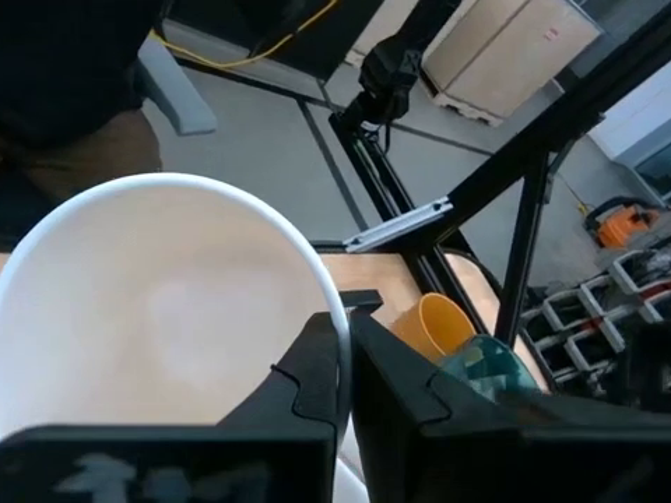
The camera's distance to the spot at pixel (169, 168) comes out to 1.74 m.
distance from the spot at pixel (530, 42) to the spot at pixel (438, 108) is roughly 0.80 m
Measured from the camera, the farther of the spot at pixel (526, 179) and the spot at pixel (242, 166) is the spot at pixel (242, 166).
From where the picture was taken, the spot at pixel (530, 42) is about 3.60 m away.
From the lens, the spot at pixel (438, 108) is about 3.91 m away.
The vector from the spot at pixel (169, 168) to the spot at pixel (635, 246) has a length of 1.94 m.
Measured from the camera, the closer of the spot at pixel (635, 246) and the spot at pixel (401, 305) is the spot at pixel (401, 305).
